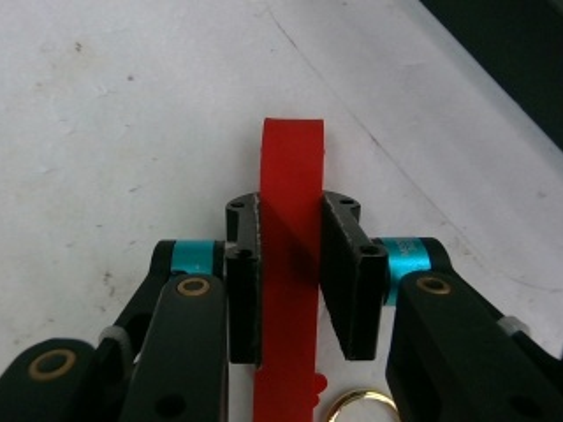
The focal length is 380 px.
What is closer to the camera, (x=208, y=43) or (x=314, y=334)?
(x=314, y=334)

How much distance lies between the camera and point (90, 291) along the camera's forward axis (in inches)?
4.32

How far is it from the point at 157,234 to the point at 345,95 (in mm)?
70

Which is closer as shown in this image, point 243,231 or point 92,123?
point 243,231

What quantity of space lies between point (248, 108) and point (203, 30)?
1.16 inches

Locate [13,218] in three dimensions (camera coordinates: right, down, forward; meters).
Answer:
(-0.083, 0.002, 0.111)

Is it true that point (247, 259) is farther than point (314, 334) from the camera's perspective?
No

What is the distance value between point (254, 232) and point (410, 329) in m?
0.032

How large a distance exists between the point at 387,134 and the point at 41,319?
117 millimetres

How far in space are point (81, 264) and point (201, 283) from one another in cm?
6.8

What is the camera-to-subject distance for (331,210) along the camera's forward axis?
0.272 feet

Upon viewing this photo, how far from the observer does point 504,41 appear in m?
0.107

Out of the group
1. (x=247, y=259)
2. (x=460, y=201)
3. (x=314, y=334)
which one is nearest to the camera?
(x=247, y=259)

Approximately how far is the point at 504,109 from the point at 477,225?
0.116 ft

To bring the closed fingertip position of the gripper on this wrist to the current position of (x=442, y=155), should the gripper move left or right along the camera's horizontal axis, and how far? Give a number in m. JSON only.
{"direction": "right", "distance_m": 0.047}

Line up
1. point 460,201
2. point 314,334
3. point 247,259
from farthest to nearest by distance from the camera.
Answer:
point 460,201 > point 314,334 > point 247,259

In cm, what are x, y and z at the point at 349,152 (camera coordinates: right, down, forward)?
(2.0, -1.7, 11.5)

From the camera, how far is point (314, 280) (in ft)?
0.297

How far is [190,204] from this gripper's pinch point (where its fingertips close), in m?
0.028

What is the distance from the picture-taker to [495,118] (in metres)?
0.117

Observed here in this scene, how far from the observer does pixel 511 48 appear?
106 mm

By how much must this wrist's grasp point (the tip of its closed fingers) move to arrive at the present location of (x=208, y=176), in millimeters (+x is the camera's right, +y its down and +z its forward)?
(-21, -17, 1)

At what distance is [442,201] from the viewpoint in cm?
11.4

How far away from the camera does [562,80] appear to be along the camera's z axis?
0.331 feet

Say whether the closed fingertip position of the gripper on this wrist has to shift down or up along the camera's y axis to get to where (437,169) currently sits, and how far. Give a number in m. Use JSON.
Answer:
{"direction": "up", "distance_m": 0.018}

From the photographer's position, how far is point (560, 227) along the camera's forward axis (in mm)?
114

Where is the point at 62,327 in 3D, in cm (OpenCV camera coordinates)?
(-6.5, 3.5, 10.9)
